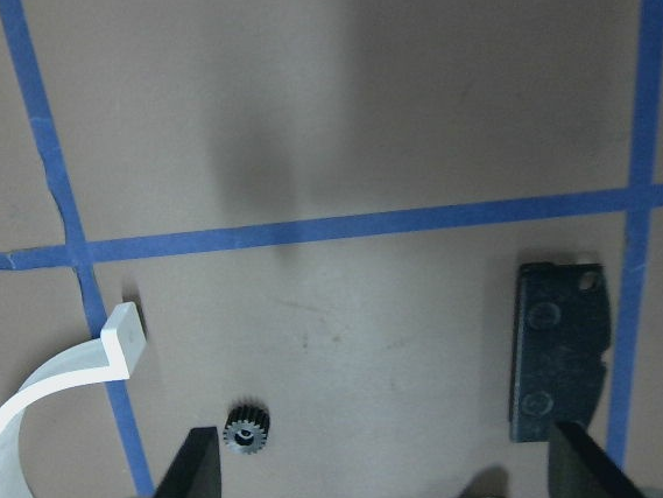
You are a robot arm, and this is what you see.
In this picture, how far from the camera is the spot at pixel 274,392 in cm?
Approximately 26 cm.
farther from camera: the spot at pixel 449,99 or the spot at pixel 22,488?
The spot at pixel 22,488 is deeper.
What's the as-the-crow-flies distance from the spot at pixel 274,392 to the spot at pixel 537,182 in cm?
15 cm
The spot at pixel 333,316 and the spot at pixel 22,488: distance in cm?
Around 19 cm.
